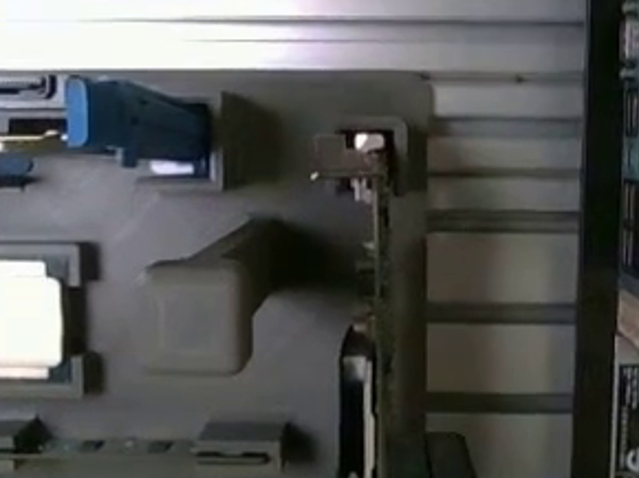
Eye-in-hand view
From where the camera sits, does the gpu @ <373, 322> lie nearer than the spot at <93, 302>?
yes
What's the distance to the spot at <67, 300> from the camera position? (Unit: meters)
Estimated at 0.365 m.
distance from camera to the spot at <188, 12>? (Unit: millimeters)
Roughly 369 mm from the viewpoint.
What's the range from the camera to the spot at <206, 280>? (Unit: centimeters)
Roughly 22.8 cm from the viewpoint.
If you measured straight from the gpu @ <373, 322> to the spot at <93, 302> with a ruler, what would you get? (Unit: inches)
~5.7 in
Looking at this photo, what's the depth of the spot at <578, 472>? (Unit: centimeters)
35.8 cm or so.
